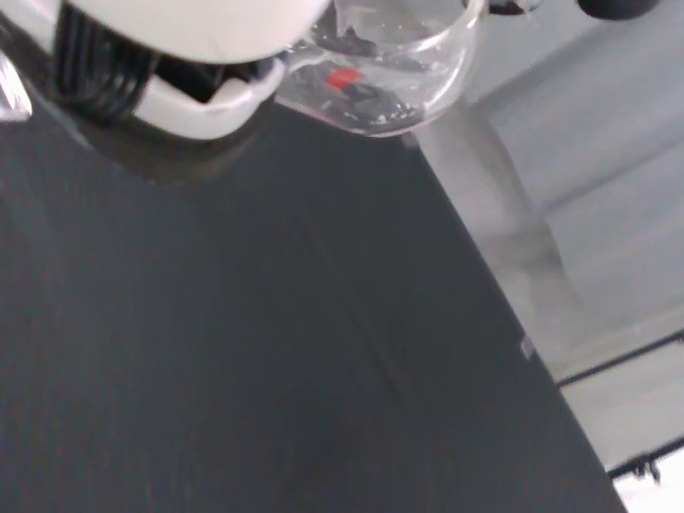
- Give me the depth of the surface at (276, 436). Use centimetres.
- roughly 41.6 cm
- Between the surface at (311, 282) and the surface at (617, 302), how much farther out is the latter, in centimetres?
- roughly 57.8 cm
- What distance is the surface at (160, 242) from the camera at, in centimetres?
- roughly 41.6 cm
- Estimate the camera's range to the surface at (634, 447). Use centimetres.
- roughly 175.8 cm
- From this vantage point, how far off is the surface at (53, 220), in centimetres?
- roughly 36.5 cm
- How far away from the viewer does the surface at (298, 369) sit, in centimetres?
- roughly 45.9 cm
